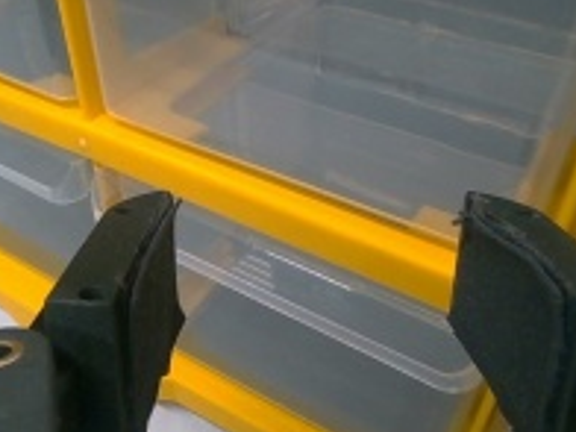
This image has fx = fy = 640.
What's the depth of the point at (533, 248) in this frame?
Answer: 3.4 inches
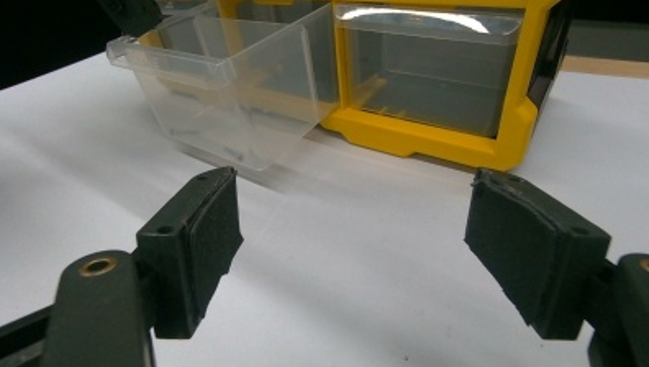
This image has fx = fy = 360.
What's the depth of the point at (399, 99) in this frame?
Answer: 10.2 inches
